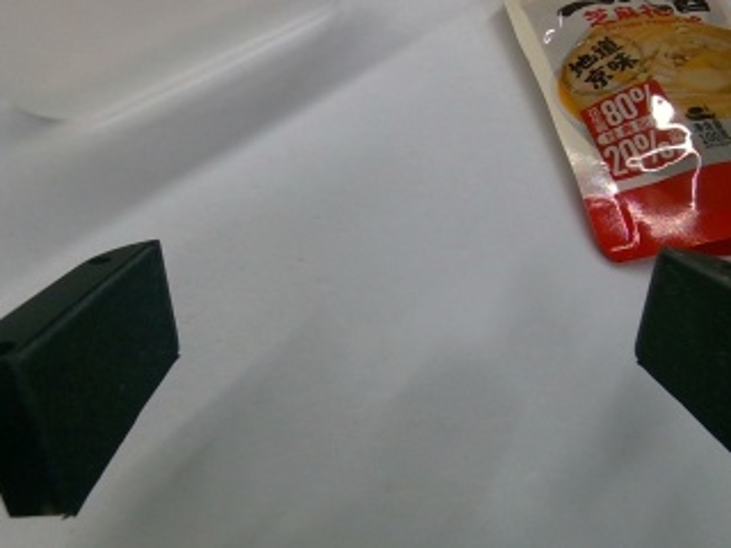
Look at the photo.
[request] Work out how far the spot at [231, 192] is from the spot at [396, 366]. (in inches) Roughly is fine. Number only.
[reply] 3
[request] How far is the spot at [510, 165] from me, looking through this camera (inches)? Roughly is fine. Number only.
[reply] 6
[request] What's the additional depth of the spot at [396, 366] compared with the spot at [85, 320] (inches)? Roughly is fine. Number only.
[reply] 2
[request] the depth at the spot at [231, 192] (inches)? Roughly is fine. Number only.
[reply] 6
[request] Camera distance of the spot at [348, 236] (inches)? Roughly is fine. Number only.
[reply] 6
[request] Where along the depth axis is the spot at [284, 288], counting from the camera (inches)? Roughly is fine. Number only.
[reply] 5
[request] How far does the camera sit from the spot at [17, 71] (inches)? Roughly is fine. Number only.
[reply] 6
